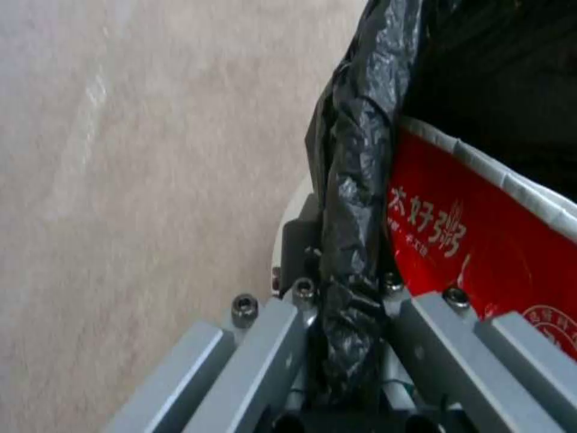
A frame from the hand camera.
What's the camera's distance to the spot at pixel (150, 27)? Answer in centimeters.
roughly 56.5cm
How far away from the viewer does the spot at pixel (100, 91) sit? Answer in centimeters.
roughly 52.5cm
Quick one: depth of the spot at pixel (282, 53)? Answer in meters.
roughly 0.519m
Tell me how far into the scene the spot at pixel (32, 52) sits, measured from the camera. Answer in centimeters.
roughly 56.8cm
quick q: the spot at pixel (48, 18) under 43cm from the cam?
no
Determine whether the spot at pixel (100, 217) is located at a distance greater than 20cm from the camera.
yes
